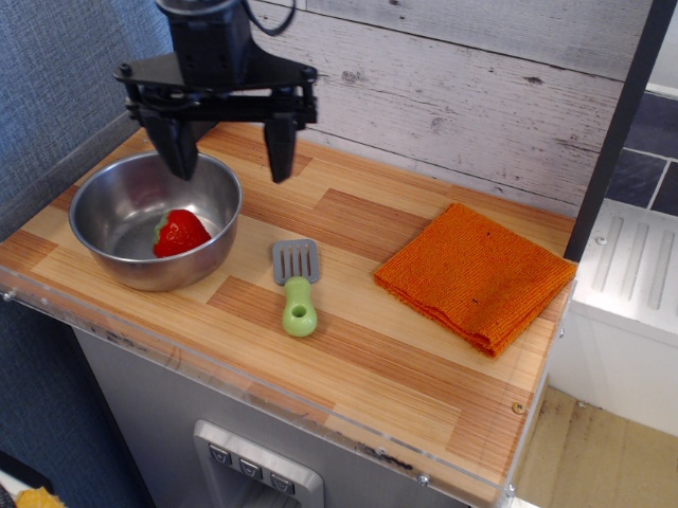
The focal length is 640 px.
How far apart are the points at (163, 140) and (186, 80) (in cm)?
4.1
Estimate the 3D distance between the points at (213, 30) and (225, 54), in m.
0.01
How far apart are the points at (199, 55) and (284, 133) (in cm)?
5.7
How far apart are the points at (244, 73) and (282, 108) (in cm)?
2.5
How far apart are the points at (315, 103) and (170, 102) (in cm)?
7.7
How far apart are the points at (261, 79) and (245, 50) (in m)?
0.02
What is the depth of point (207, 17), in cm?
28.0
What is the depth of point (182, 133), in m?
0.36
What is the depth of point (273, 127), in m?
0.33
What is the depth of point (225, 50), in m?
0.30
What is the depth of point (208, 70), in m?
0.31
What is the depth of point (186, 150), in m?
0.37
